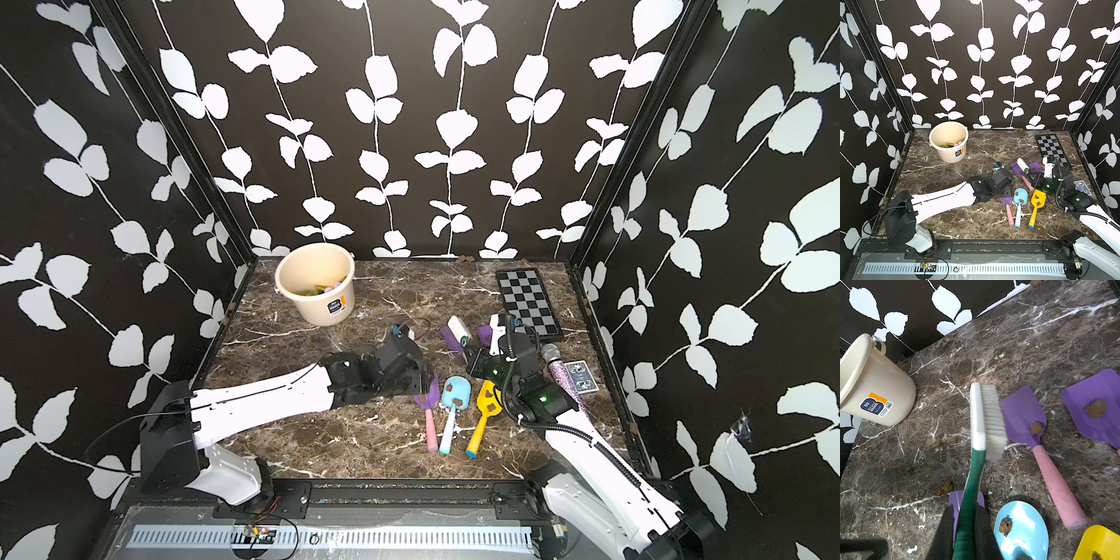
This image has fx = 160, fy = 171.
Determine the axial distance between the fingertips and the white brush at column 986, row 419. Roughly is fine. Along where the gripper points, the separation between its tips and the white brush at column 986, row 419 is 0.06 m.
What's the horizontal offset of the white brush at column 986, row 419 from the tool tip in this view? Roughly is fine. Relative to the jaws, the side-to-side position of the white brush at column 986, row 419 is 0.02 m right.
